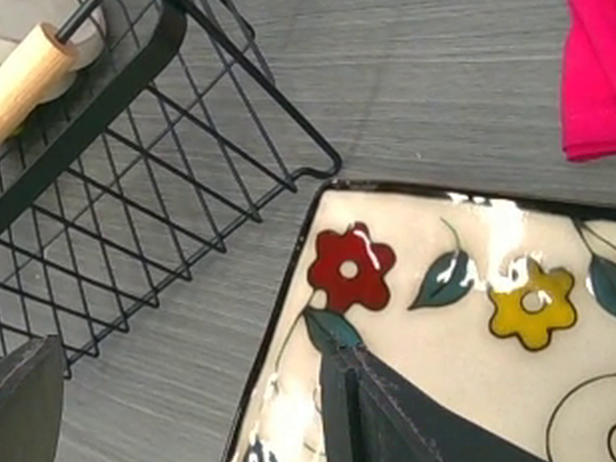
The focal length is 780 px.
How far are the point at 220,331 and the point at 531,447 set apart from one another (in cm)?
19.9

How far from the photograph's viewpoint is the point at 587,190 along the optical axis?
0.355 metres

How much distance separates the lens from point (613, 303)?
286mm

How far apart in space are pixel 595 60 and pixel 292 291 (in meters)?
0.165

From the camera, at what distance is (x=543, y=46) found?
39.3cm

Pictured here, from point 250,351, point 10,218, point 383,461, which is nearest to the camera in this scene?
point 383,461

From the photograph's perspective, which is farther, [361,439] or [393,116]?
[393,116]

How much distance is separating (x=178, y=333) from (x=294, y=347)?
0.416ft

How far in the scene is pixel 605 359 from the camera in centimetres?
28.3

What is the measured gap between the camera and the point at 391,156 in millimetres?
417

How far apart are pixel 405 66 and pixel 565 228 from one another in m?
0.166

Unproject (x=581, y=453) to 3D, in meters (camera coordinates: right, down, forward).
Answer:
(0.093, 0.077, 0.277)

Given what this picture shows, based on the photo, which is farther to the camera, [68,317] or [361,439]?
[68,317]

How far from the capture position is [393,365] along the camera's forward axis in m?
0.326

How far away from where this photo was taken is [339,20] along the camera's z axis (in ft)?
1.557

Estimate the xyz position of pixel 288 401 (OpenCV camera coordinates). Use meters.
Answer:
(-0.009, 0.075, 0.342)

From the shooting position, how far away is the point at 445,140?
1.324 ft

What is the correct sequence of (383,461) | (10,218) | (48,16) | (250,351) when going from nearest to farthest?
(383,461) → (10,218) → (250,351) → (48,16)

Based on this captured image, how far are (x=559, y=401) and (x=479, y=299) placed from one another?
0.049m

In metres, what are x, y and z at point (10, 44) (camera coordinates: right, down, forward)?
(-0.197, -0.124, 0.504)

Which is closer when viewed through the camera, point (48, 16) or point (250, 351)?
point (250, 351)

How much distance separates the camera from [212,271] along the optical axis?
45.6 cm
